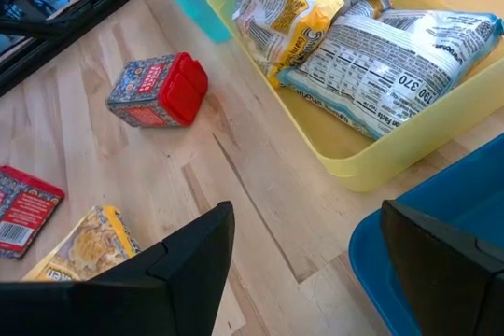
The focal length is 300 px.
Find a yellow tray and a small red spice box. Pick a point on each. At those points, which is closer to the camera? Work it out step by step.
Yellow tray: pixel (427, 140), depth ≈ 18.8 cm
Small red spice box: pixel (157, 89), depth ≈ 28.6 cm
Compare the depths: 18.8 < 28.6
Closer to the camera: yellow tray
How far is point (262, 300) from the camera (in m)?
0.207
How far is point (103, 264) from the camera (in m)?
0.219
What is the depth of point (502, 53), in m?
0.225
